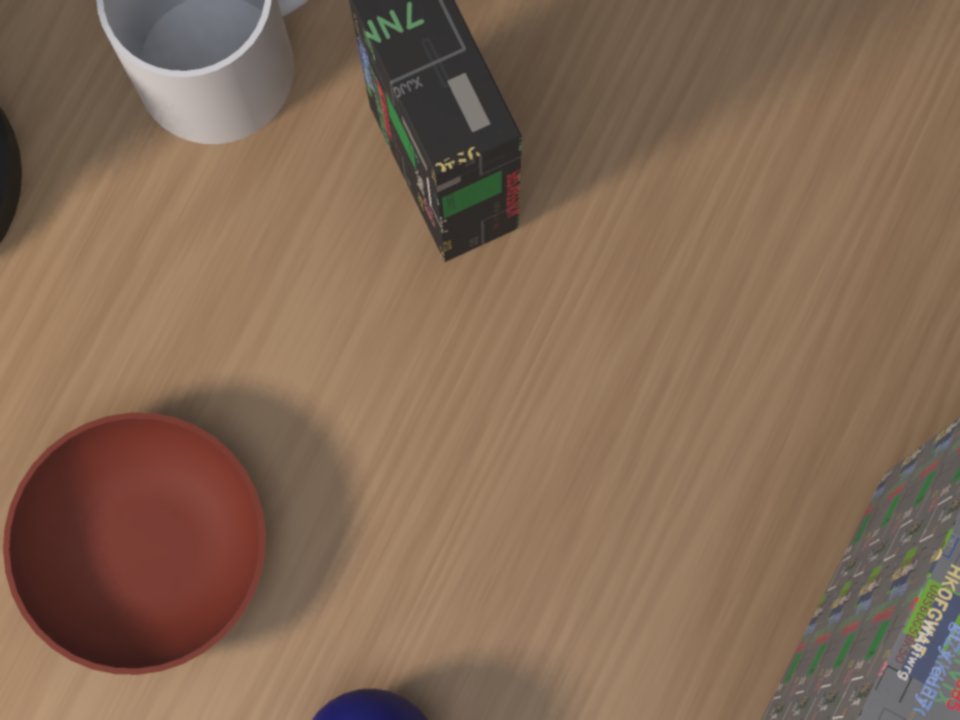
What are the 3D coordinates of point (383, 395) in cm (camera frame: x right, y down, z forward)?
(-4.9, 1.8, 104.5)

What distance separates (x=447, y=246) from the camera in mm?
1028

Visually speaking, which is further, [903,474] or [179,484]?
[179,484]

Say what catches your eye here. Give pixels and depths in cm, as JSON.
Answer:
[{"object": "bowl", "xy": [134, 543], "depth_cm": 102.8}]

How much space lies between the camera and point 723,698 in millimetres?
1015

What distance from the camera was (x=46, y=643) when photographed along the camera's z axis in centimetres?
98.7

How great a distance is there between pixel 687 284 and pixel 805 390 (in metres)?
0.080

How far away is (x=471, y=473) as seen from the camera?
40.84 inches

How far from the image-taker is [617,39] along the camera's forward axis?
1.080m

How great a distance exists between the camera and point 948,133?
1.069m

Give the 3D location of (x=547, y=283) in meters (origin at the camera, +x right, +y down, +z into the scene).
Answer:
(0.034, -0.039, 1.056)

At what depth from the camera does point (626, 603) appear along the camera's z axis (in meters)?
1.024

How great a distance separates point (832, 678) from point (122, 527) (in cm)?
37.5

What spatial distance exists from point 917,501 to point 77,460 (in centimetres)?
41.2

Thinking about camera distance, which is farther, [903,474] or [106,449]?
[106,449]

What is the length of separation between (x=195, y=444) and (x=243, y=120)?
166mm

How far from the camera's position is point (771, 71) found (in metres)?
1.076

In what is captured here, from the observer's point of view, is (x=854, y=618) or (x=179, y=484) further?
(x=179, y=484)
